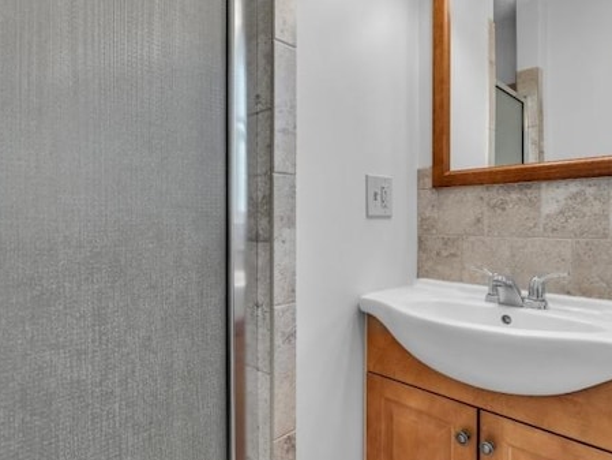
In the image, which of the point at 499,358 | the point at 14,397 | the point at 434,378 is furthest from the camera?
the point at 434,378

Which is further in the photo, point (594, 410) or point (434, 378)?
point (434, 378)

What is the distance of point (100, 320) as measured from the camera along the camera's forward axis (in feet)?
2.63

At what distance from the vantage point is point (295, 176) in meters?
1.03

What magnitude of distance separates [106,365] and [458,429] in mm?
797

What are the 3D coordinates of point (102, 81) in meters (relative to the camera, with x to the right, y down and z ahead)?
(-0.38, -0.28, 0.79)

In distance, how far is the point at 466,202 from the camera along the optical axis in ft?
4.31

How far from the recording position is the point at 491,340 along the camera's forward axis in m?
0.86

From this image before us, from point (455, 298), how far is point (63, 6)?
3.86ft

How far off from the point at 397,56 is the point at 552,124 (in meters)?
0.51

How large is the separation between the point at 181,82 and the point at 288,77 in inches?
9.9

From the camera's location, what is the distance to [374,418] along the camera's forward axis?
1192mm

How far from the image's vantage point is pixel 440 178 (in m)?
1.35

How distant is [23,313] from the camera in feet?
2.36

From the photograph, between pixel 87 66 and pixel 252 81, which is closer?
pixel 87 66

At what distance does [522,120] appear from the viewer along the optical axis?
1209 millimetres

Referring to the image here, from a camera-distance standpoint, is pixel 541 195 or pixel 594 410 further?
pixel 541 195

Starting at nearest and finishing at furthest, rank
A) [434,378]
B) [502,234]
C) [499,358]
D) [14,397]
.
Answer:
[14,397]
[499,358]
[434,378]
[502,234]

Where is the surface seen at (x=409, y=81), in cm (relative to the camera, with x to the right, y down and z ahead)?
(35, -50, 138)

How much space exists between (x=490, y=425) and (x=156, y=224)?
86cm

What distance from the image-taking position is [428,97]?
1.39 metres

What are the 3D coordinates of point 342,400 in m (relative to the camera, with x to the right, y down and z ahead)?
(0.10, 0.48, 1.17)

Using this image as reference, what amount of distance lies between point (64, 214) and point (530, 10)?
134cm
